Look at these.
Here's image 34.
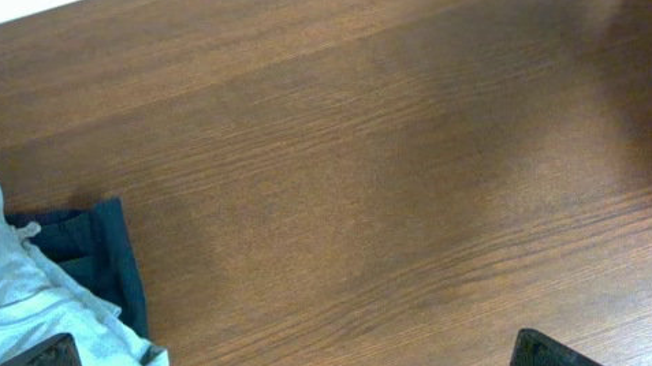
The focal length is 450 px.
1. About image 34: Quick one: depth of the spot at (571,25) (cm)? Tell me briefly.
I'd estimate 48.0cm.
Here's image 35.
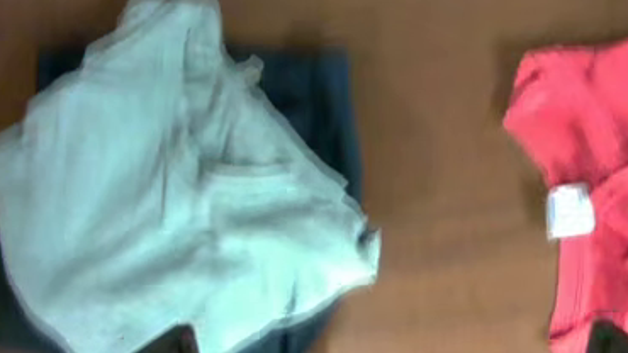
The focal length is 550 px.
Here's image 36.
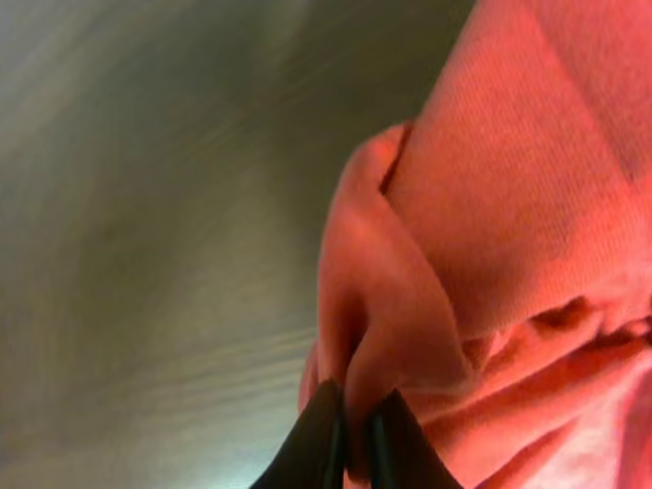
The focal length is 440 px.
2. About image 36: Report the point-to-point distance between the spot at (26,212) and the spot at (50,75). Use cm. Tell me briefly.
Just about 12.8cm.
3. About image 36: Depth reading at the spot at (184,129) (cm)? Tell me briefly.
Its depth is about 32.8cm.
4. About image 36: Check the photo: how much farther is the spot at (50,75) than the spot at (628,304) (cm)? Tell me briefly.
Just about 20.7cm.
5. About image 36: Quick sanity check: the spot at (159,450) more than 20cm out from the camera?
yes
